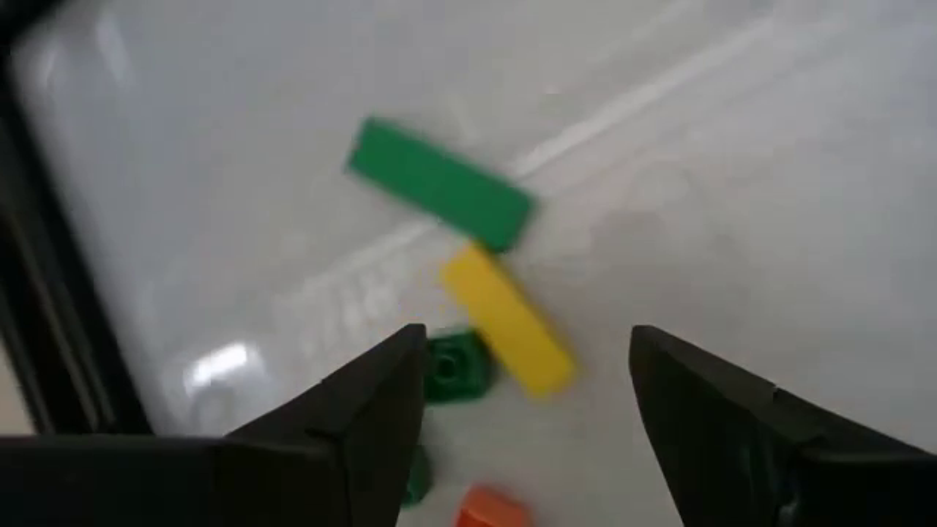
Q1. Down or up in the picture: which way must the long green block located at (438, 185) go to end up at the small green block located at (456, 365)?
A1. down

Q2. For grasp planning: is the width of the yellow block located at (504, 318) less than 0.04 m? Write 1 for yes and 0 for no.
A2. 1

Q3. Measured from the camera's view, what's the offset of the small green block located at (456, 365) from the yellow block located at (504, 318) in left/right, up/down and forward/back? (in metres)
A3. 0.022 left, 0.022 down, 0.003 forward

